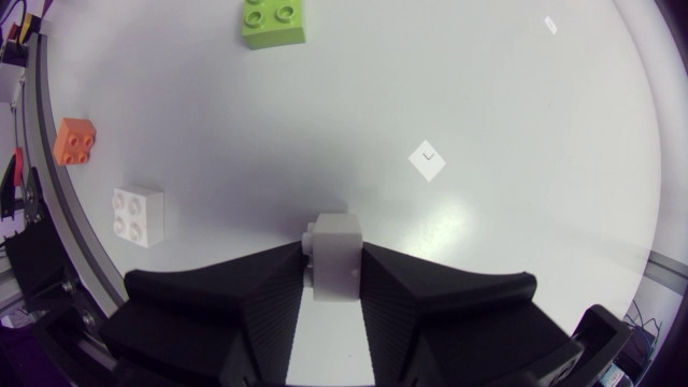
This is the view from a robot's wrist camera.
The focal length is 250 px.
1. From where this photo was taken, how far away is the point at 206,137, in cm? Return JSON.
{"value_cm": 12.3}
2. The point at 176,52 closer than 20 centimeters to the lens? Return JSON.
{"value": true}
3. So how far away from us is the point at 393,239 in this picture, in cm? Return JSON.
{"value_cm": 13.0}
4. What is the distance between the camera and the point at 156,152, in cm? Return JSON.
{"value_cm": 12.3}
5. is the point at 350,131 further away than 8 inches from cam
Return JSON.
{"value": false}
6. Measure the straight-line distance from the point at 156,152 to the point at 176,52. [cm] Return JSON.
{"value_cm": 6.6}
